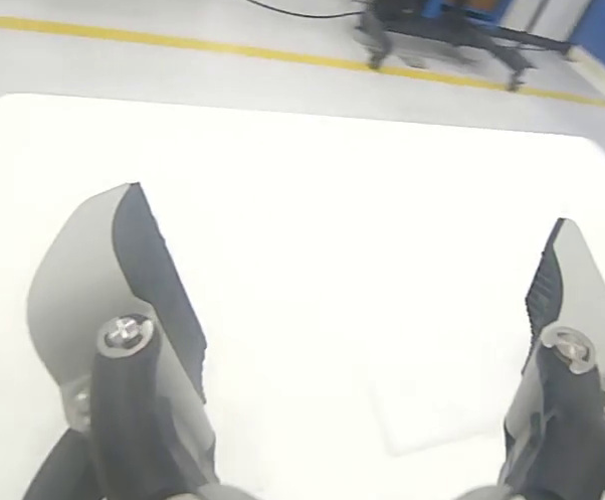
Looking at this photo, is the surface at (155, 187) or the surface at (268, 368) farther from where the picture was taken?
Looking at the surface at (155, 187) and the surface at (268, 368), the one further back is the surface at (155, 187).
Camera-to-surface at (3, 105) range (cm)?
The camera sees the surface at (3, 105) at a depth of 51.6 cm.
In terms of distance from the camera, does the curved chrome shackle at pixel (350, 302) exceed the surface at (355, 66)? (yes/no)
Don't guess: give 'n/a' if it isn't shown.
n/a
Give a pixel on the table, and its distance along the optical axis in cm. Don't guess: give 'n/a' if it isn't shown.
(304, 139), 63.1 cm
